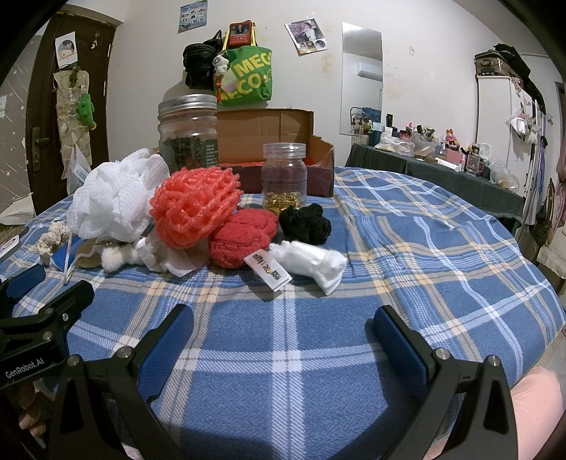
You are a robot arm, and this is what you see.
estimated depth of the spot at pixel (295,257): 0.128 metres
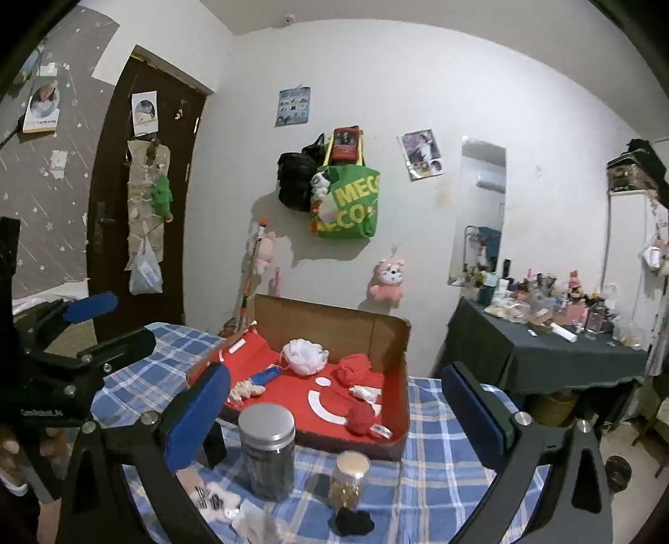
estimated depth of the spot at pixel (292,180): 1.176 metres
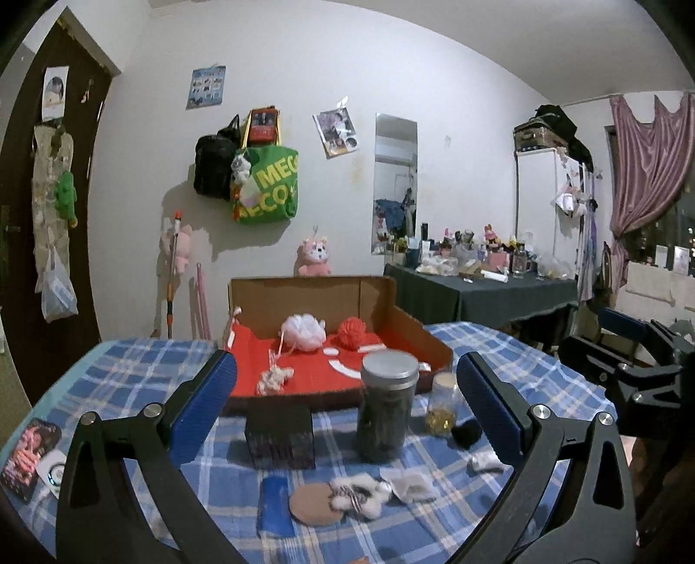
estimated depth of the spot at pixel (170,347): 0.466 metres
